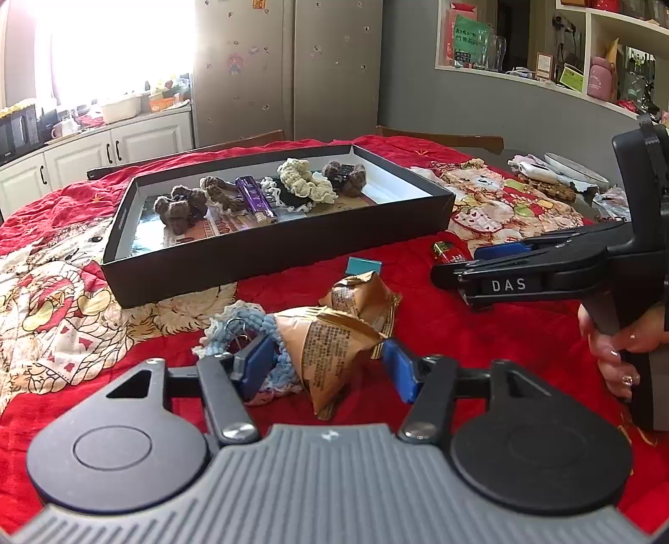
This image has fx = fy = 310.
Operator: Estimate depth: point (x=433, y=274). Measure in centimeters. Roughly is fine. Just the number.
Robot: 23
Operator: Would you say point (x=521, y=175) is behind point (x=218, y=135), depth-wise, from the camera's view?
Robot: no
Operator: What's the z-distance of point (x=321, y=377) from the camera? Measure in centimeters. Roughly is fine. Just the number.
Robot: 14
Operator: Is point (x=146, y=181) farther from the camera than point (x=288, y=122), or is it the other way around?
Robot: point (x=288, y=122)
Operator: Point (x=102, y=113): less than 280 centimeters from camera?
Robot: yes
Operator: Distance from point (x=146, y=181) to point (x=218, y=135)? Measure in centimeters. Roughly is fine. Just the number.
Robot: 103
